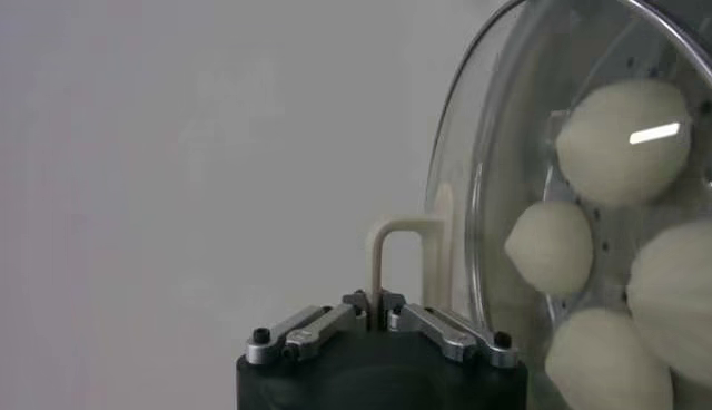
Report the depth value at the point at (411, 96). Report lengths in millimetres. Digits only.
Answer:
534
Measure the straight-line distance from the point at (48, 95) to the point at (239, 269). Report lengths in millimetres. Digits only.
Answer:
385
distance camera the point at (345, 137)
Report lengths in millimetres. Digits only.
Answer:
545
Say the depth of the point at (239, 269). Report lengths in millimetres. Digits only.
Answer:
548
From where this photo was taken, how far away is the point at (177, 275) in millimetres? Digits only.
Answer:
550
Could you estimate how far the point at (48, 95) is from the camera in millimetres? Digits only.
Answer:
541
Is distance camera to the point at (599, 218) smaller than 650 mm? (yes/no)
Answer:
yes
